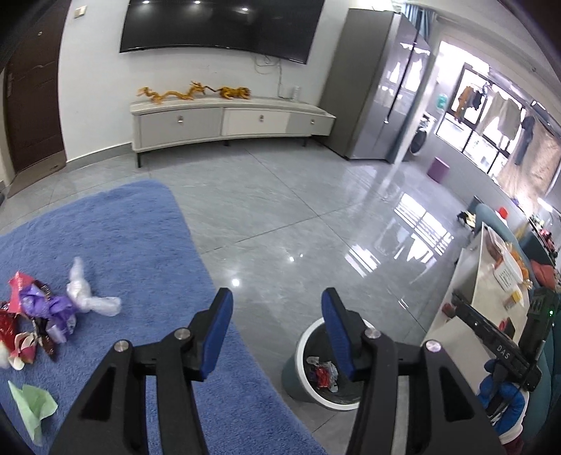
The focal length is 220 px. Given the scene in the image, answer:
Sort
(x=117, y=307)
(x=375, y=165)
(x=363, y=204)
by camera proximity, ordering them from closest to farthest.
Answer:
1. (x=117, y=307)
2. (x=363, y=204)
3. (x=375, y=165)

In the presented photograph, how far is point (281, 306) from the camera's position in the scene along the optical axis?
771mm

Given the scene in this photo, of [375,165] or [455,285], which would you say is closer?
[455,285]

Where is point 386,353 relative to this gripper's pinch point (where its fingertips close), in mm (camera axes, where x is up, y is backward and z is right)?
(-8, 69, 39)

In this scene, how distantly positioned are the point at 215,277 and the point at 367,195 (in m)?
1.334

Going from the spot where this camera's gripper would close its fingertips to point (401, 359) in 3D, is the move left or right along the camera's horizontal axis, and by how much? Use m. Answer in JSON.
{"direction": "right", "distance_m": 0.048}

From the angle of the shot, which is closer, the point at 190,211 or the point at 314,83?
the point at 190,211

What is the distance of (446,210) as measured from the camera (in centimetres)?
204.1

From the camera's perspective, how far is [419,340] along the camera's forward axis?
2.470ft

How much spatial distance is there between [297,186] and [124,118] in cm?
139.0

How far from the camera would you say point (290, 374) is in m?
0.500

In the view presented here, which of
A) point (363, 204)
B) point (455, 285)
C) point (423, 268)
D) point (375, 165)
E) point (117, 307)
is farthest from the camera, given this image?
point (375, 165)

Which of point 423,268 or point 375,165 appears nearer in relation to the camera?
point 423,268

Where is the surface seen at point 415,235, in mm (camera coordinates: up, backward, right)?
(1, -1374, 1033)

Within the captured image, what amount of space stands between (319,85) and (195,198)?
1.822 meters

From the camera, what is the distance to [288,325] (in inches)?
28.51

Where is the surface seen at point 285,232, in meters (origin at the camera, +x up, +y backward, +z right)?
(0.016, -1.060, 0.040)

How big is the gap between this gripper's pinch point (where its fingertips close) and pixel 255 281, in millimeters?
714

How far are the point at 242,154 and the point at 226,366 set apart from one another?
5.264 feet

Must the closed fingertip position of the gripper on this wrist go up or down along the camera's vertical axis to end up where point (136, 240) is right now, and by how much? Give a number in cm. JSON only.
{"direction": "up", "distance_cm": 2.8}

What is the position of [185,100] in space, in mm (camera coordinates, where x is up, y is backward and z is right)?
(937, -1177, -635)

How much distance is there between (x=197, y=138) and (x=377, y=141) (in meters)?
1.851

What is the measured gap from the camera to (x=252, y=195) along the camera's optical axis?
121.8cm

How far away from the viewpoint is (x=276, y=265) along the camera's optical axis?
35.57 inches

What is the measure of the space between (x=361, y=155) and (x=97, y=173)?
240.3cm

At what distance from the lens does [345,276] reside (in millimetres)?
944

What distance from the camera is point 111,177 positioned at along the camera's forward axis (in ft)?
3.503
